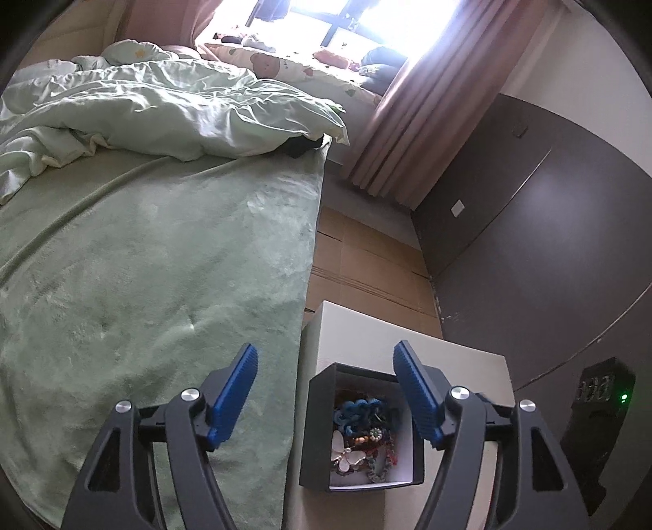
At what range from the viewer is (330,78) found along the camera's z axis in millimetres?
1156

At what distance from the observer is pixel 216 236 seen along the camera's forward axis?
32.5 cm

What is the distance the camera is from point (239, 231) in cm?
35.0

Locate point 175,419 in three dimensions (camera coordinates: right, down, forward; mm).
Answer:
(-48, 45, 60)

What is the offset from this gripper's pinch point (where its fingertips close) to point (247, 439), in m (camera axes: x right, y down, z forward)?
(-0.073, 0.115, 0.060)

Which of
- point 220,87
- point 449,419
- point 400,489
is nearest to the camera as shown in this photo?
point 449,419

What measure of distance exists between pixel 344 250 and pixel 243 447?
105.5cm

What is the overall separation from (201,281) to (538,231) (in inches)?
43.50

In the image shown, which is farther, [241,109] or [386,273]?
[386,273]

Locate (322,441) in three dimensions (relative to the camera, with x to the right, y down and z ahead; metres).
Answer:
(-0.003, 0.133, 0.174)

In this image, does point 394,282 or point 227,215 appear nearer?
point 227,215

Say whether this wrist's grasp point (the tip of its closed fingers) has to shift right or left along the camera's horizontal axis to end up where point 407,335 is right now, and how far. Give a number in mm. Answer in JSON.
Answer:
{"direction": "right", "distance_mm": 125}

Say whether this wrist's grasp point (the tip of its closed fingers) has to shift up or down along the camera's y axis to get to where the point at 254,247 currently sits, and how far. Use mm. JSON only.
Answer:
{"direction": "up", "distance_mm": 79}

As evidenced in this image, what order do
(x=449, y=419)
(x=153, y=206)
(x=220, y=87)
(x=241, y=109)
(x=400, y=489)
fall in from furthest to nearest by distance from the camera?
(x=220, y=87)
(x=241, y=109)
(x=153, y=206)
(x=400, y=489)
(x=449, y=419)

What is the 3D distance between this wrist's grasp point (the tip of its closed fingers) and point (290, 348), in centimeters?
16.0

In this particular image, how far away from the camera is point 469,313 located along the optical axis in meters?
0.987

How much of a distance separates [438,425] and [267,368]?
0.213 m

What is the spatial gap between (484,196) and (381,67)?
3.327 ft

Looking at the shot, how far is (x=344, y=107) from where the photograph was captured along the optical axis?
128.5cm

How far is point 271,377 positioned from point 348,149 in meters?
1.584

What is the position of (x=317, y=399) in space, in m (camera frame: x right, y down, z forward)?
(-0.008, 0.111, 0.213)

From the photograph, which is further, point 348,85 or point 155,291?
point 348,85

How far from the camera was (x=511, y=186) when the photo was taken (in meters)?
0.893

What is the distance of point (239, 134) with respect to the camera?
44.7 centimetres

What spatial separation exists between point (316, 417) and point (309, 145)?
0.634 metres

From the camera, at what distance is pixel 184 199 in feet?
1.107

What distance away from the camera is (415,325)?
106.4 cm
